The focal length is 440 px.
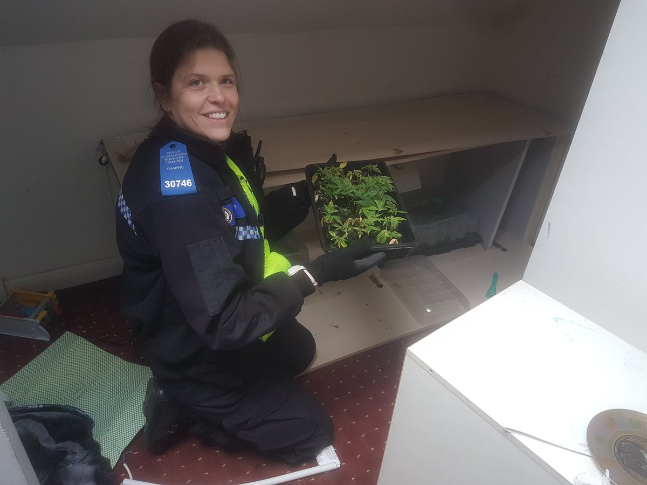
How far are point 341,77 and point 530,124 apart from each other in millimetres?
859

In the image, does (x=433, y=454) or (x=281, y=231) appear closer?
(x=433, y=454)

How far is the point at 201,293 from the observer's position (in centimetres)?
93

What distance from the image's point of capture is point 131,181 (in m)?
0.99

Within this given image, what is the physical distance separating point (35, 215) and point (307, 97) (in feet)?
3.98

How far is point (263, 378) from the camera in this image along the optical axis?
135 cm

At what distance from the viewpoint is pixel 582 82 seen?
1.94 metres

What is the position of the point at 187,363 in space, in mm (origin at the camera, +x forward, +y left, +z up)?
(1197, 372, -331)

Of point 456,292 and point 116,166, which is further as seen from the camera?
point 456,292

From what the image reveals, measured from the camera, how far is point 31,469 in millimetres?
875

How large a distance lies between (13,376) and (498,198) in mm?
2174

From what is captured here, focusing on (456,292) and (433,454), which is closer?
(433,454)

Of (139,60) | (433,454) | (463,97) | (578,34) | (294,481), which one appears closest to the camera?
(433,454)

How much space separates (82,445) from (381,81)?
1.86 meters

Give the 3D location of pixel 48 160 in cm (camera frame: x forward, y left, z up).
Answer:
(164, 103, 31)

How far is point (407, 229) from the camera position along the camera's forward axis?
4.46ft

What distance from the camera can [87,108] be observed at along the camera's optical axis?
1.59 m

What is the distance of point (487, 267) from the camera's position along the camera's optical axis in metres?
2.20

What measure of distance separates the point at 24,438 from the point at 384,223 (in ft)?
3.85

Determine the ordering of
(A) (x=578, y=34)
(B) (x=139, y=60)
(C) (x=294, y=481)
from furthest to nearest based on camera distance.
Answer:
(A) (x=578, y=34), (B) (x=139, y=60), (C) (x=294, y=481)

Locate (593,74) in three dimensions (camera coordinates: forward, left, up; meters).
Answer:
(1.87, -1.15, 0.72)

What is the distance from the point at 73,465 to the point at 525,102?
7.78 ft

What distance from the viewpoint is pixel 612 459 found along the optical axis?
0.58m
